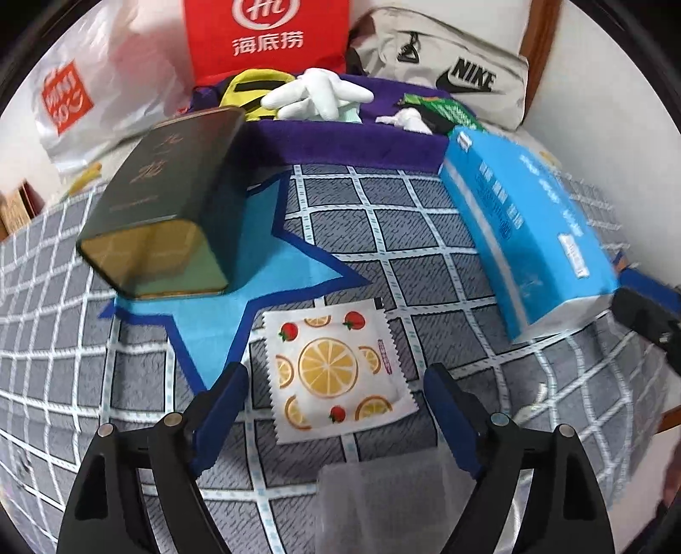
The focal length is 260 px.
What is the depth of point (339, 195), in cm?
17.4
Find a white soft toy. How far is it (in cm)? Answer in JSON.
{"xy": [318, 93], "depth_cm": 18.6}
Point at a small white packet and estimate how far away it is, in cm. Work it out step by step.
Pixel: (336, 379)
Opposite edges: (268, 378), (399, 360)
Span in the image = √((399 − 268)² + (378 − 360)²) = 132 px
Physical span ≈ 6.2 cm
Distance = focal length × physical span / span in the image = 260 × 6.2 / 132 = 12.2 cm
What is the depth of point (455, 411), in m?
0.078
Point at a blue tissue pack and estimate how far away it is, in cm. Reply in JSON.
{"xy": [552, 278], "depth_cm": 9.5}
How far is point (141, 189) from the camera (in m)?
0.089
